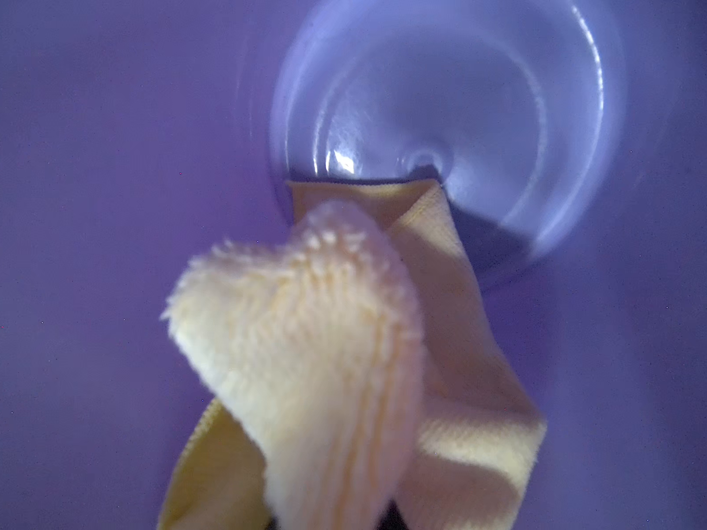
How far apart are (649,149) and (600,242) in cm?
4.2

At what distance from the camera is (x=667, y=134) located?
0.135m

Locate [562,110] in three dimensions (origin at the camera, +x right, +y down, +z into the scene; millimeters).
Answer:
(100, -70, 150)

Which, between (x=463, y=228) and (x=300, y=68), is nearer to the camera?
(x=300, y=68)

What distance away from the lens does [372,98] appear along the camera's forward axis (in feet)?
0.495

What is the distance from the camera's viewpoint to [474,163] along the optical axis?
0.527 ft

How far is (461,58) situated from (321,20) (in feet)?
0.223

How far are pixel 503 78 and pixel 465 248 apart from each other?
0.081 m

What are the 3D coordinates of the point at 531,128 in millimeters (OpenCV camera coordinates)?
(88, -63, 154)

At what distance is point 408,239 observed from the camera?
146 millimetres

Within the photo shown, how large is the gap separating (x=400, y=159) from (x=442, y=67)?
0.043 meters

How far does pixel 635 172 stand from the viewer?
147mm

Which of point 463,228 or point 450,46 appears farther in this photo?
point 463,228

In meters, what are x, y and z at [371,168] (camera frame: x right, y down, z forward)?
(0.009, -0.050, 0.165)

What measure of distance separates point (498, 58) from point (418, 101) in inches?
1.50

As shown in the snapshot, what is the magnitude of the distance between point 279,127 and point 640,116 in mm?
170

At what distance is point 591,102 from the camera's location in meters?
0.147

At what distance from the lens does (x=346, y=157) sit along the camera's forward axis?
0.163m

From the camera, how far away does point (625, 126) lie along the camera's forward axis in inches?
5.82

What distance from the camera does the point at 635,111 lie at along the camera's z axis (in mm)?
143
